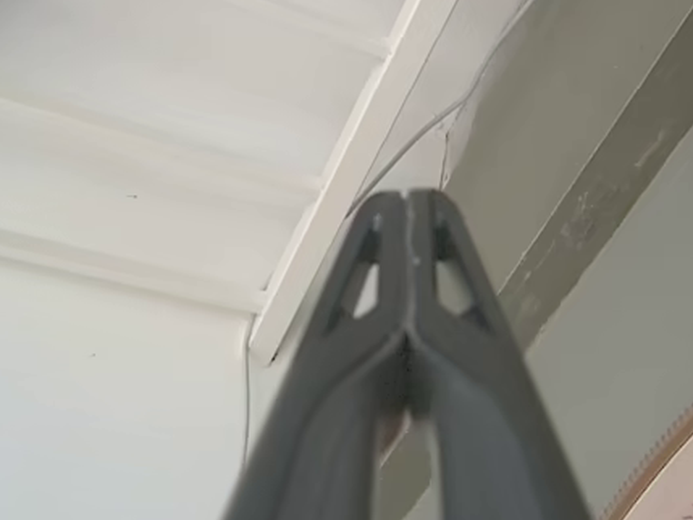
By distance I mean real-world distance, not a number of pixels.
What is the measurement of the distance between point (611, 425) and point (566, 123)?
0.964ft

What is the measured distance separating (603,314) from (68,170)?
0.65 m

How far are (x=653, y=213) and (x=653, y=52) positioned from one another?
6.12 inches

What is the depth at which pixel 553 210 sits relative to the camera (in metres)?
0.78

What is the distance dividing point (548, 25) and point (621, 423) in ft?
1.45

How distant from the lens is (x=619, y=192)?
2.493 ft

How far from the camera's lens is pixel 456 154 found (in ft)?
3.36

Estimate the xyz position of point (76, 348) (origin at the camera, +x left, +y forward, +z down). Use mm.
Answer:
(323, 989, 103)

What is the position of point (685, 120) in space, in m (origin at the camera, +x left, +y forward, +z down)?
(-0.314, 0.708, -0.128)

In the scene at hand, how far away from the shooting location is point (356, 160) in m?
0.87

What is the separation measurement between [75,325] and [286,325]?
0.26 m

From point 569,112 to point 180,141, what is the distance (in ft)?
1.39

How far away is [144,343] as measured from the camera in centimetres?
101.5

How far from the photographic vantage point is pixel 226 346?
1.05 meters

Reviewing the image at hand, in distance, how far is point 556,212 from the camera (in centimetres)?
77.5

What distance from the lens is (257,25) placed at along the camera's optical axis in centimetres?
100.0

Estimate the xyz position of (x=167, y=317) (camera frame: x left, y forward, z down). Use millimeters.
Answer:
(224, 1025, 69)

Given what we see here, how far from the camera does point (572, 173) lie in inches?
29.81
